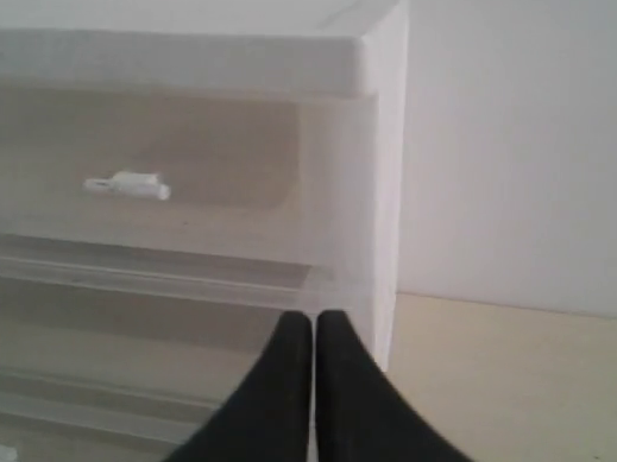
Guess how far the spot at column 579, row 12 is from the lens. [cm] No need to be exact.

37cm.

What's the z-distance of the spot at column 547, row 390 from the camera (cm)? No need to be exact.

39cm.

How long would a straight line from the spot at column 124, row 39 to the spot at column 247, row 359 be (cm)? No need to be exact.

14cm.

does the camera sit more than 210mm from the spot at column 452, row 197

Yes.

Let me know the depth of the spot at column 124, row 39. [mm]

189mm.

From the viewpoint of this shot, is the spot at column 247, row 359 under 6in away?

No.

